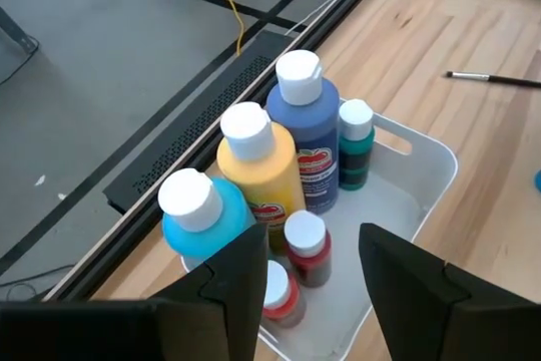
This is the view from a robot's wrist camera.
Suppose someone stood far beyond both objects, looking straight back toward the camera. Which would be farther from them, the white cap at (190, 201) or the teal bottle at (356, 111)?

the white cap

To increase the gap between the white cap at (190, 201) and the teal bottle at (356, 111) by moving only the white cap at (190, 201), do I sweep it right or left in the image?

left

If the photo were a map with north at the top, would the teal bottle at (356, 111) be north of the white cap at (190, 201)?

yes

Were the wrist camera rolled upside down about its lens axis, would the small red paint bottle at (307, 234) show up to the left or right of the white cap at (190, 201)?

left

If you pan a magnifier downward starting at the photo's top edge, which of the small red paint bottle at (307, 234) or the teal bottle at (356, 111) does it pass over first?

the teal bottle

